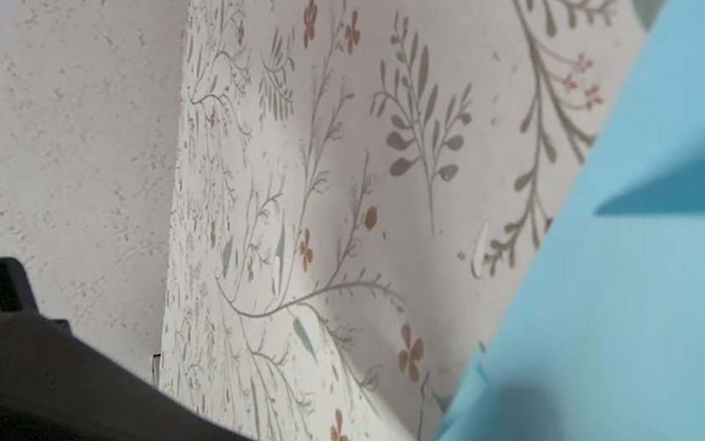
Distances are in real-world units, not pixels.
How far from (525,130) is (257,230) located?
200 mm

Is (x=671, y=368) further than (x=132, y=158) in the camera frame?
No

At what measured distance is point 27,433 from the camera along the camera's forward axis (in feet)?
0.365

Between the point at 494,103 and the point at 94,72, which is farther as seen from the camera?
the point at 94,72

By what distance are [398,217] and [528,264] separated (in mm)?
52

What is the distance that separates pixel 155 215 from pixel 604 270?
658 mm

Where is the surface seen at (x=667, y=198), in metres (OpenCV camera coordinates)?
(0.041, -0.003, 0.065)

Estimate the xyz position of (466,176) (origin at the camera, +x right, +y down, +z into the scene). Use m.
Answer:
(0.024, -0.009, 0.113)

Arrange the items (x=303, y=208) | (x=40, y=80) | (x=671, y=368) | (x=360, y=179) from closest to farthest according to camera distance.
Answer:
(x=671, y=368) → (x=360, y=179) → (x=303, y=208) → (x=40, y=80)

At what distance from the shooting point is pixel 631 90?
2.85 inches

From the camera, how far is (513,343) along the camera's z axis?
0.312 ft

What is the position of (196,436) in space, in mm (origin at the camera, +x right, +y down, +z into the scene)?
(-27, 36, 112)

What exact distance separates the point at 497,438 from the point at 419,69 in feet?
0.258

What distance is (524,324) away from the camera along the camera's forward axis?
9.3 cm

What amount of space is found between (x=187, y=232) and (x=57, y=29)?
0.253 metres

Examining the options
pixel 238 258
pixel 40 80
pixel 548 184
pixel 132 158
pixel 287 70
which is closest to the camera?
pixel 548 184

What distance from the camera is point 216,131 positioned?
0.391 metres

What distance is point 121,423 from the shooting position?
0.112 metres

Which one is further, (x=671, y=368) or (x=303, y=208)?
(x=303, y=208)

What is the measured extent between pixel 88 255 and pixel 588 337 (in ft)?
2.208

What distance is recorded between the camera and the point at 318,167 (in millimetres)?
200

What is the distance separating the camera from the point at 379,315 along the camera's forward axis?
15.2cm

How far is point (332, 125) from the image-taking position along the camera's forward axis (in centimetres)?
18.7
